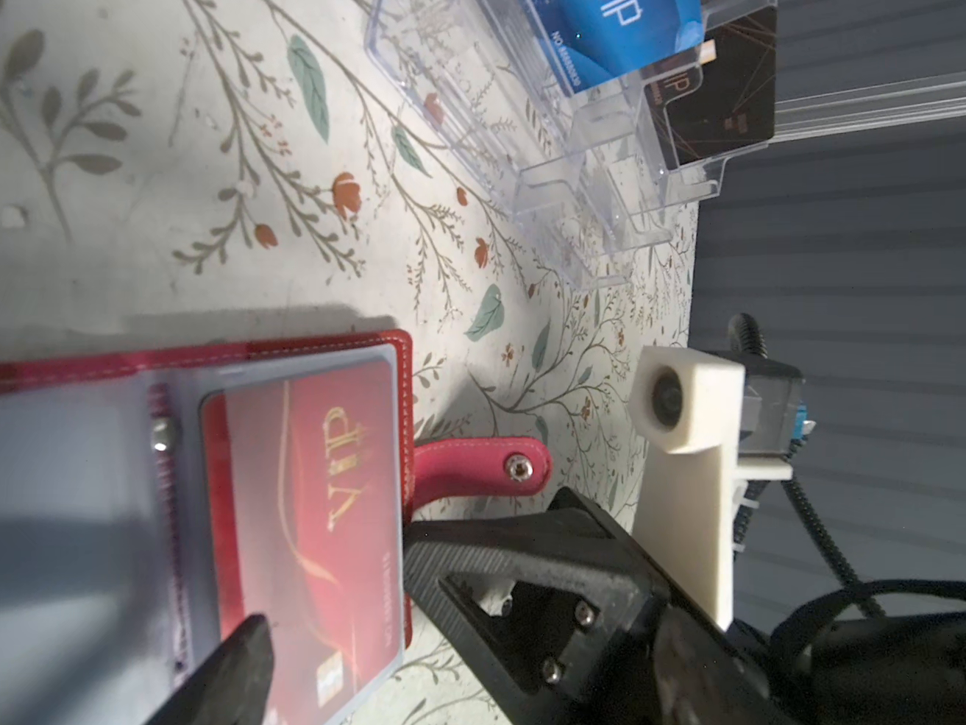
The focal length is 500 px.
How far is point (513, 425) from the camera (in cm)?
24.3
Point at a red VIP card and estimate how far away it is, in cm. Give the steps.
Position in the image: (302, 437)
Edge pixels: (296, 377), (329, 724)
Apparent size = √((329 − 296)² + (724 − 377)²) = 349 px
Actual size ≈ 8.5 cm
Depth = focal length × actual size ÷ apparent size = 500 × 8.5 ÷ 349 = 12.2 cm
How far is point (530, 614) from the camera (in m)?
0.17
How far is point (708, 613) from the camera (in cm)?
16.9
